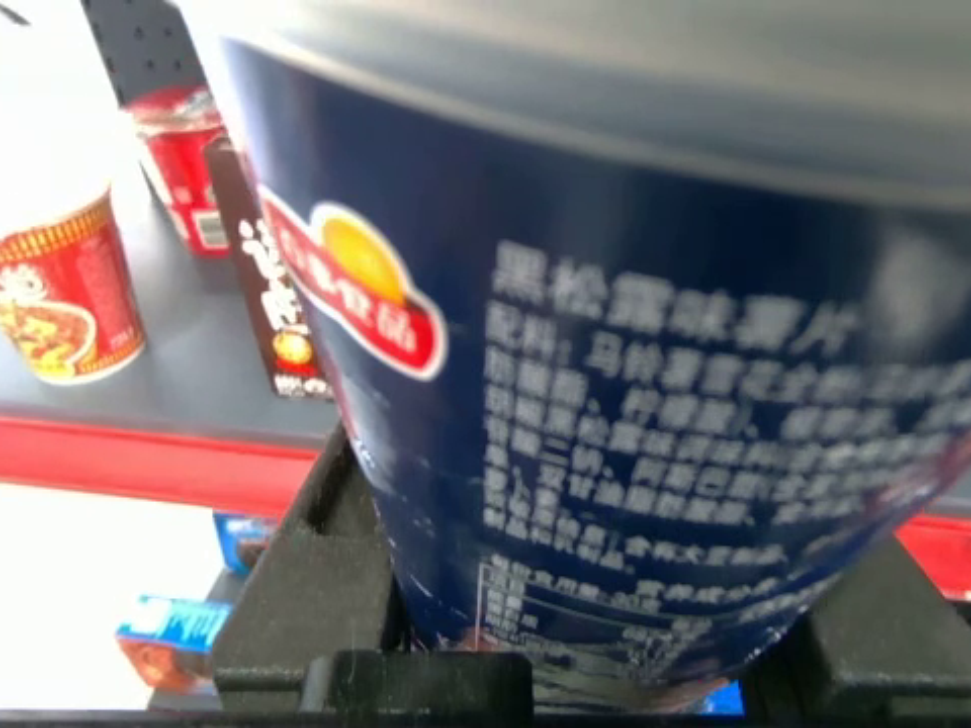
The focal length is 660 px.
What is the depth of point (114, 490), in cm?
37.3
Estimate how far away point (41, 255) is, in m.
0.339
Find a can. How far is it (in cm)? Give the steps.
Location: (172, 112)
Edge pixels: (167, 88), (211, 256)
Apparent size = sqrt((211 - 167)^2 + (256 - 88)^2) = 174 px
Actual size: about 12.9 cm
Depth = focal length * actual size / apparent size = 660 * 12.9 / 174 = 48.9 cm
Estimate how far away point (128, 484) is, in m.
0.371
